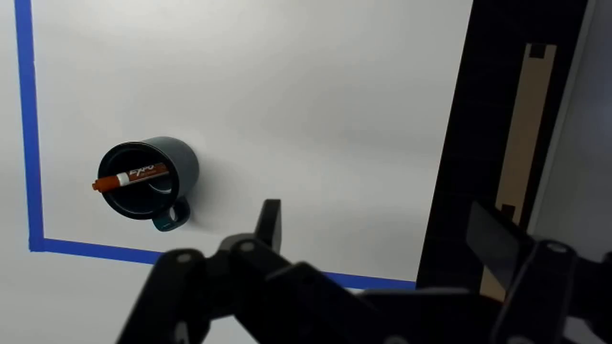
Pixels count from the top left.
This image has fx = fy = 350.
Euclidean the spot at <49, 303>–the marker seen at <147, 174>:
0.345 metres
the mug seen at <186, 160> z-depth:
0.486 metres
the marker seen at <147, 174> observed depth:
0.469 metres
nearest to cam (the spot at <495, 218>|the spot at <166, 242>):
The spot at <495, 218>
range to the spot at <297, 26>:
0.482 metres
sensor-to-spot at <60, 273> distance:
0.587 metres
